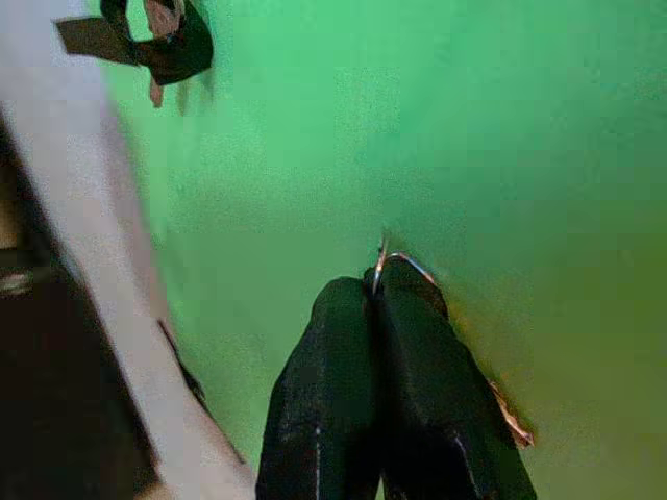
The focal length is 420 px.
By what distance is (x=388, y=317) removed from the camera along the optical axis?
7.8cm

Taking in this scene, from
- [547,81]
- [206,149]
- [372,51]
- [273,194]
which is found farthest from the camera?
[206,149]

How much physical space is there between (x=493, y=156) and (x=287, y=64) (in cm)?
5.8

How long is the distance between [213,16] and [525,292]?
11.0cm

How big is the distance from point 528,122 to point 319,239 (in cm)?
6.4

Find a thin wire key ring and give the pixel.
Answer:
(381, 265)

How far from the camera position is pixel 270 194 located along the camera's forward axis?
12.9 cm

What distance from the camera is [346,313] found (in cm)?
7.6

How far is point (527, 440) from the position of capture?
0.089 m

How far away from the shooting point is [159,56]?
12.9 centimetres

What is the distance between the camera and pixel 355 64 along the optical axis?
0.292 feet

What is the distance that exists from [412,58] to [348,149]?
0.026 meters

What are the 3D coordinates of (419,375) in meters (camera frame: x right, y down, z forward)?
(0.013, 0.020, 0.063)

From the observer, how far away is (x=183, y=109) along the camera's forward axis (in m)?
0.152

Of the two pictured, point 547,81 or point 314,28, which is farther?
point 314,28

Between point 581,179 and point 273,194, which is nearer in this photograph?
point 581,179

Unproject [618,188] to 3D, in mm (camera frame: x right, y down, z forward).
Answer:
(43, -9, 63)

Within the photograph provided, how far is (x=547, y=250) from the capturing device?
0.240 ft
